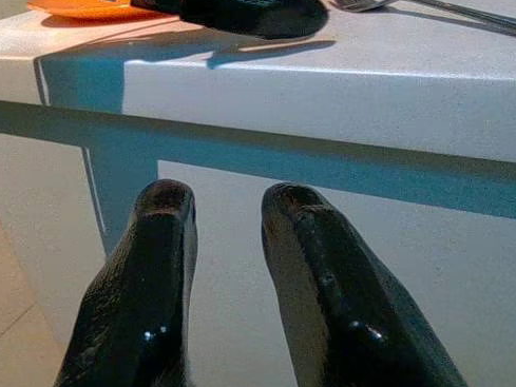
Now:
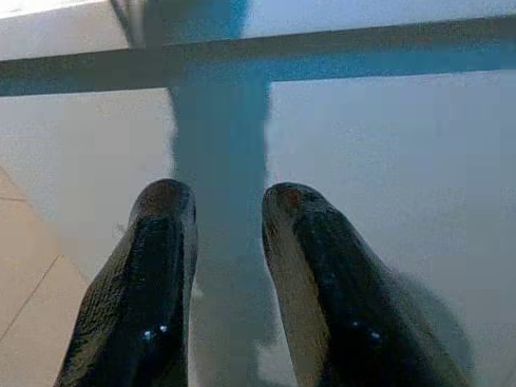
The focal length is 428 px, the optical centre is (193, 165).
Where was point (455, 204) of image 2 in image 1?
hidden
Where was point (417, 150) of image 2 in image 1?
hidden
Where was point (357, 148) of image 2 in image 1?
hidden
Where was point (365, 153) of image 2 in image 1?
hidden
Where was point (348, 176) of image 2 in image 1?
hidden
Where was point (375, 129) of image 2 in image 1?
hidden
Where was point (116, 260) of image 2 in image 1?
on the gripper
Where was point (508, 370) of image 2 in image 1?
out of view
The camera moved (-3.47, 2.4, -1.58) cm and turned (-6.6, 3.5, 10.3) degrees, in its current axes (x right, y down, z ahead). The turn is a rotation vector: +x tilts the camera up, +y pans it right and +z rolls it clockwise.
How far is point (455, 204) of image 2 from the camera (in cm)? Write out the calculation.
Match in image 1: hidden, so can't triangulate
Depth by eye ≈ 29.8 cm
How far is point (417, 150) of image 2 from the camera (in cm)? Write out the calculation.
Match in image 1: hidden, so can't triangulate
Depth by eye ≈ 27.8 cm
